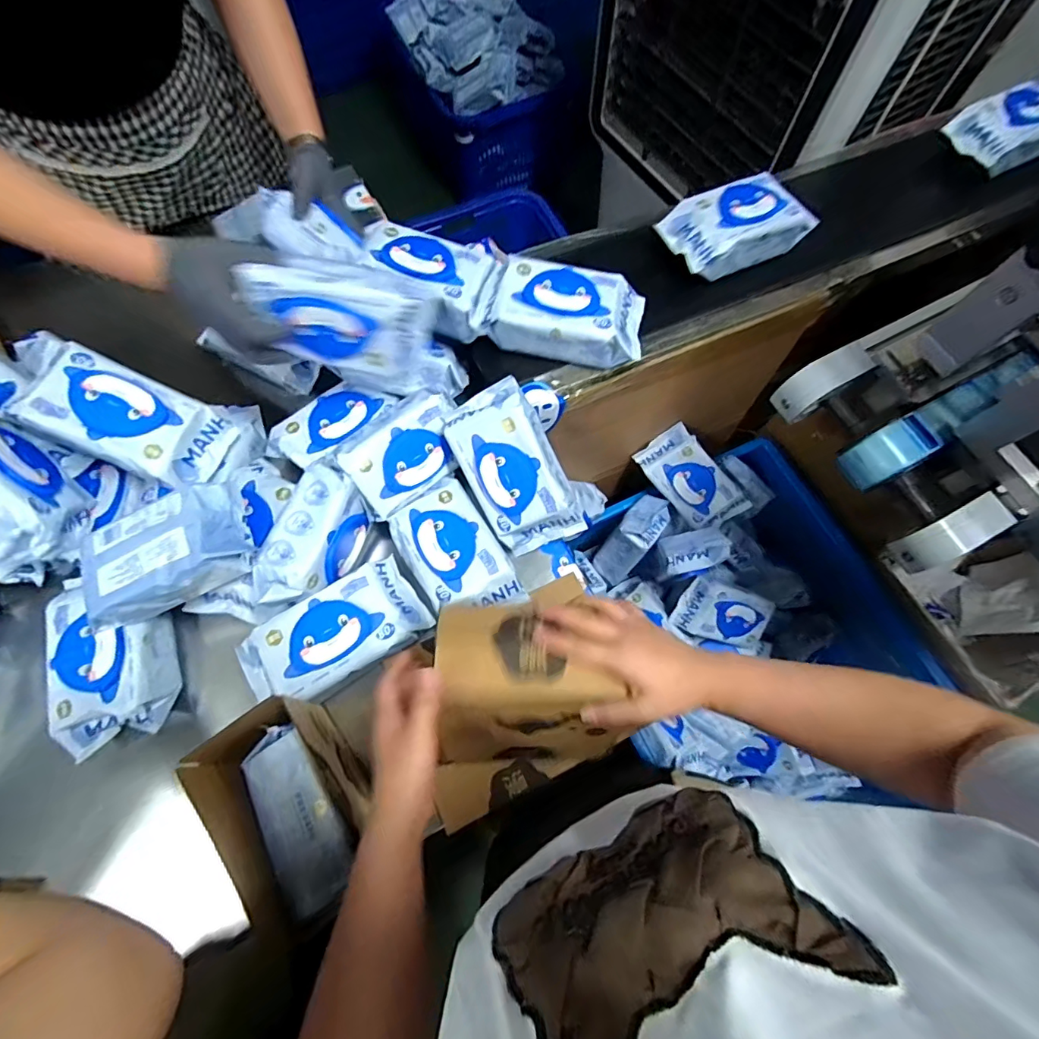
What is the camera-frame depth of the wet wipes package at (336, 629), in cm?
61.1
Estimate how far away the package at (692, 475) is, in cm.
95.3
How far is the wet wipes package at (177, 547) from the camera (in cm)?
56.9
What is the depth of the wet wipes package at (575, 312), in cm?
66.1
